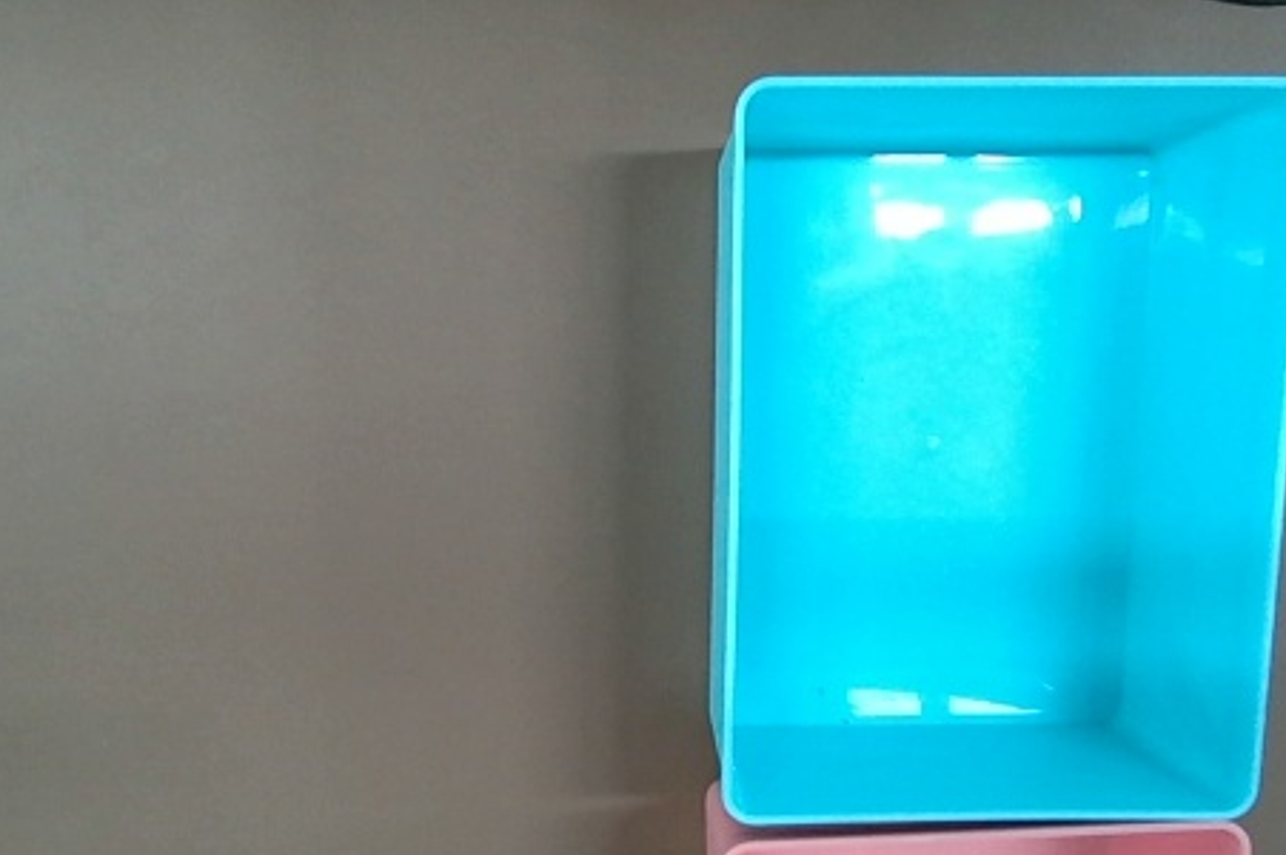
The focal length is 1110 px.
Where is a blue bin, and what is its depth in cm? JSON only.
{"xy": [1010, 294], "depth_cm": 55.6}
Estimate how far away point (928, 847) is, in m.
0.59
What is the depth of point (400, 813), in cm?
59.1
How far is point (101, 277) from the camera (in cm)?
55.3
